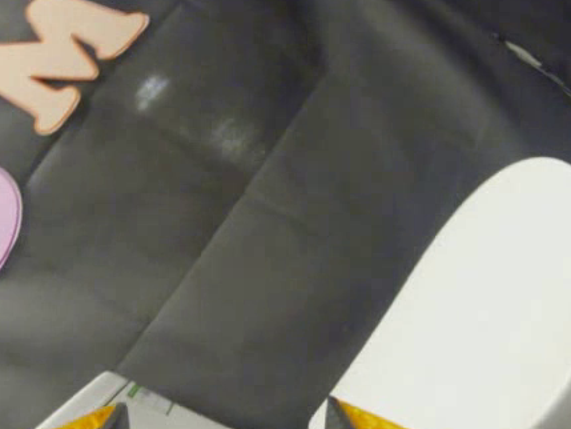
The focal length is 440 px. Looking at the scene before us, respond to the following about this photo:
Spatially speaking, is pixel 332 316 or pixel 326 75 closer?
pixel 332 316

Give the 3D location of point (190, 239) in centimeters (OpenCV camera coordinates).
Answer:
(-14.9, 4.4, 68.0)

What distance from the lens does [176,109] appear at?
72.0 centimetres

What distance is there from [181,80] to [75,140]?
8.81 inches

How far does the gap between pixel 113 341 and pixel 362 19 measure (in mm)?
851

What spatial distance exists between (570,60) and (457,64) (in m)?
0.335

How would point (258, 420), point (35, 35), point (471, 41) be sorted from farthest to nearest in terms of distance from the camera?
point (471, 41) → point (35, 35) → point (258, 420)

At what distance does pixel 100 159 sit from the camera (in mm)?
686

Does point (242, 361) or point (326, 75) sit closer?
point (242, 361)

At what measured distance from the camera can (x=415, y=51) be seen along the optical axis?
81.4cm

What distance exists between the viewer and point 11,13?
702mm

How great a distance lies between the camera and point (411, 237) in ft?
2.389

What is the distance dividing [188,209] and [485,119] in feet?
2.015

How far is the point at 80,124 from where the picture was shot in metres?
0.690

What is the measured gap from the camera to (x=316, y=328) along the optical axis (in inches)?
26.34

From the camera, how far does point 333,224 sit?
71.5 centimetres

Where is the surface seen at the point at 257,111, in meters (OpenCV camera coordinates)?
(-0.045, -0.207, 0.742)

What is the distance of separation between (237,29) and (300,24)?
0.416 feet

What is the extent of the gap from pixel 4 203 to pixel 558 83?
4.061 feet

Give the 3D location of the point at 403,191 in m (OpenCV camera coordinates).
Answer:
(0.209, -0.048, 0.747)

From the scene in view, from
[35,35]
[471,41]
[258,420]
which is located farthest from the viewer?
[471,41]

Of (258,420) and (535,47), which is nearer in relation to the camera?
(258,420)

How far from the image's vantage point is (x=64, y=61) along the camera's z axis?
2.291ft
